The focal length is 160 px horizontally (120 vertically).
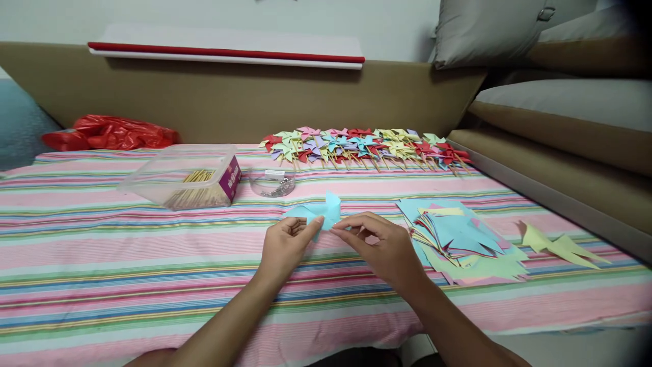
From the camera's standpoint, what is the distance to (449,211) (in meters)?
0.38

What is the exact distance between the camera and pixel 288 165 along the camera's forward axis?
555 mm

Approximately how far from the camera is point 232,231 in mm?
328

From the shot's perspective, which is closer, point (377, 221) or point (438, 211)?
point (377, 221)

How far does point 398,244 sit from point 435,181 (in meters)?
0.41

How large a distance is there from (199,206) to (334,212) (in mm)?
323

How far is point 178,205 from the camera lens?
0.37 metres

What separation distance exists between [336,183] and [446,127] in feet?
2.18

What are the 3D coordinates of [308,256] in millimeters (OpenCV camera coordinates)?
(-21, 176, 300)

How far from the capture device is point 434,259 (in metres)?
0.29

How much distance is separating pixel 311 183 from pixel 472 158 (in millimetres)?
573

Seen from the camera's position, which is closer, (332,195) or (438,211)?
(332,195)

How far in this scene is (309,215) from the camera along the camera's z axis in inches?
10.19

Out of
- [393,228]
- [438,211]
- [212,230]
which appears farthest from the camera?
[438,211]

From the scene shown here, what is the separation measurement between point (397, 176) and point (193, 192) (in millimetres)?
570

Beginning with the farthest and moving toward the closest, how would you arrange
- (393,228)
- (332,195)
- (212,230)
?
1. (212,230)
2. (332,195)
3. (393,228)

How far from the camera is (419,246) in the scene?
0.32 metres

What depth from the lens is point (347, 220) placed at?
217mm

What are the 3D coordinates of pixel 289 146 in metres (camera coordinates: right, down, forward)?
(-0.107, -0.178, 0.573)

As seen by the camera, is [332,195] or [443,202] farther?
[443,202]

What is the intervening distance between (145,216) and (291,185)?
13.05 inches

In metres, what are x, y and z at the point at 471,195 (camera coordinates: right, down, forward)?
(0.424, 0.042, 0.456)

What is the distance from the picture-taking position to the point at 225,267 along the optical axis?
0.894 ft
